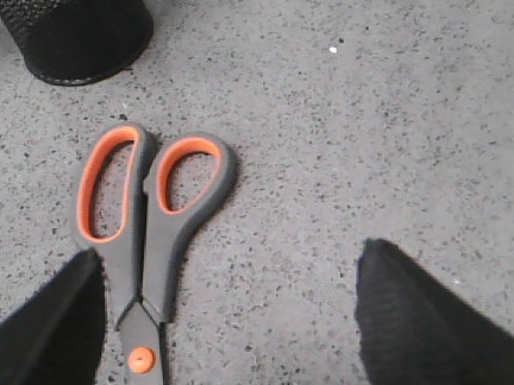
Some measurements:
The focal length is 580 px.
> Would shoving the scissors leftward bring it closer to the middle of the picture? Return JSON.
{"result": "no"}
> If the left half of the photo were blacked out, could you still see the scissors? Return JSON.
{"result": "no"}
